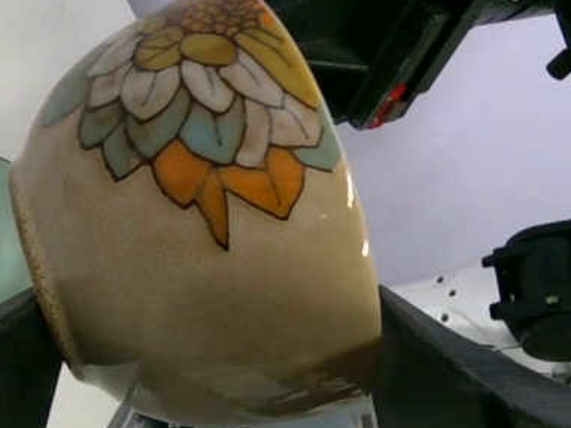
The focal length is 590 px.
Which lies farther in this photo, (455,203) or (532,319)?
(455,203)

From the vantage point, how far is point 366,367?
0.118 m

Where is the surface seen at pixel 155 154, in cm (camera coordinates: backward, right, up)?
(-10.6, -2.4, 1.1)

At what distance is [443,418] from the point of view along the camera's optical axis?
0.297ft

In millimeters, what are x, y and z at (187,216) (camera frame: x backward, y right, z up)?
(-104, -18, -1)

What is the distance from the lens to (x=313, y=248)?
105 mm

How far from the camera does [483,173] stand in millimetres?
763

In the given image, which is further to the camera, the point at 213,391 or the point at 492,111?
the point at 492,111

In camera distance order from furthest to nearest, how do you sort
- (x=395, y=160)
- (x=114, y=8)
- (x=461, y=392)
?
1. (x=395, y=160)
2. (x=114, y=8)
3. (x=461, y=392)

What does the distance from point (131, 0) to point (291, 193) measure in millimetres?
708

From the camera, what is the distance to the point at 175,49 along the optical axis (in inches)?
4.53

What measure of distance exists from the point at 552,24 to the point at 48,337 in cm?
66.0

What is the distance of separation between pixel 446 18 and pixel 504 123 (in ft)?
1.879

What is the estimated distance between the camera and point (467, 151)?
751 mm

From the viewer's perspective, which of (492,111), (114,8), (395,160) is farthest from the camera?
(395,160)

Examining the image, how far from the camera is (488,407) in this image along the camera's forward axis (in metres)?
0.077

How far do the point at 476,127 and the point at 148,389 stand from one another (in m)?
0.681

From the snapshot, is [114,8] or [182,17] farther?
[114,8]

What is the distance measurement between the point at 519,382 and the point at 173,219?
62 mm

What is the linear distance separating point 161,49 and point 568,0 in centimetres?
20.5

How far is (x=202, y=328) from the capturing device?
0.351 feet

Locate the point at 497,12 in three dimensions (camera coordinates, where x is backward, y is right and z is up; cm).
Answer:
(-22.5, 7.9, 7.5)

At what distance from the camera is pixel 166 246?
10.5 centimetres
